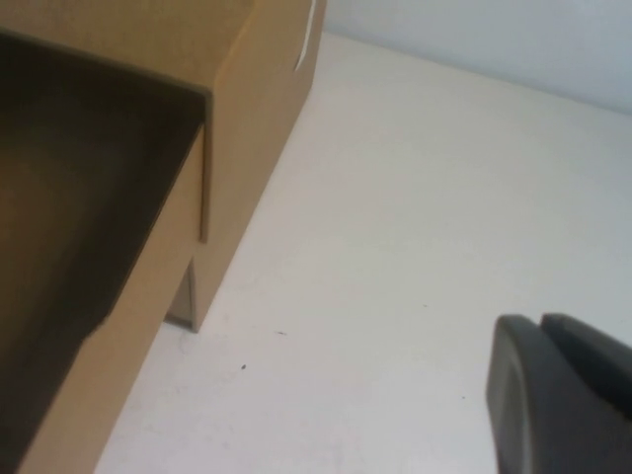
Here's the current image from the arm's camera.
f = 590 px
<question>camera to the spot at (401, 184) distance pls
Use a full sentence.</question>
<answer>From the lens, the spot at (401, 184) is about 66.4 cm away.</answer>
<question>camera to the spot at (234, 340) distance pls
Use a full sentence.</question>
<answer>From the lens, the spot at (234, 340) is about 53.3 cm away.</answer>
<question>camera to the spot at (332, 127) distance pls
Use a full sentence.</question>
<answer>From the lens, the spot at (332, 127) is about 70.0 cm away.</answer>
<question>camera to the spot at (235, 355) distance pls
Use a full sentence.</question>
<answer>From the lens, the spot at (235, 355) is about 52.5 cm away.</answer>
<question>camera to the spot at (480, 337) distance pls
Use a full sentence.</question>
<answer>From the lens, the spot at (480, 337) is about 56.7 cm away.</answer>
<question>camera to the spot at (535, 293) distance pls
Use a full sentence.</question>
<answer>From the lens, the spot at (535, 293) is about 60.3 cm away.</answer>
